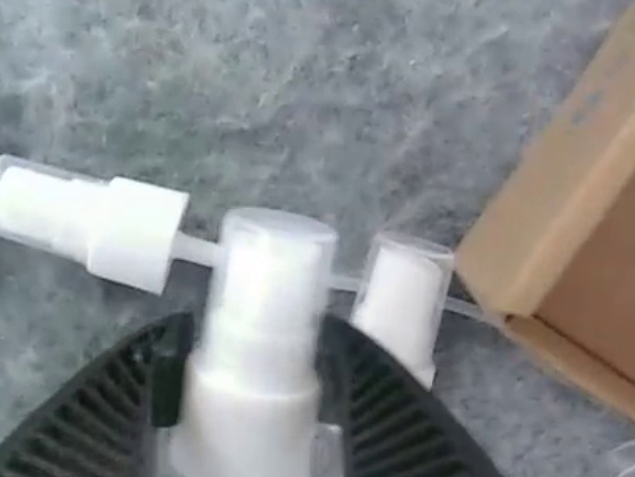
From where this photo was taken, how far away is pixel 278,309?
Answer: around 0.125 meters
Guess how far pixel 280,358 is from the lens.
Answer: around 0.126 meters
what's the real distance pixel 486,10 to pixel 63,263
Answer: around 0.115 meters
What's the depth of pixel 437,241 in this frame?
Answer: around 0.165 meters
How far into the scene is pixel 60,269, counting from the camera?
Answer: around 0.169 meters
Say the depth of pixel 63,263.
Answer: around 0.169 meters
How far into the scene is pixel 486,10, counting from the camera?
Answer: around 0.160 meters
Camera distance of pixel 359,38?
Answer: around 0.162 meters
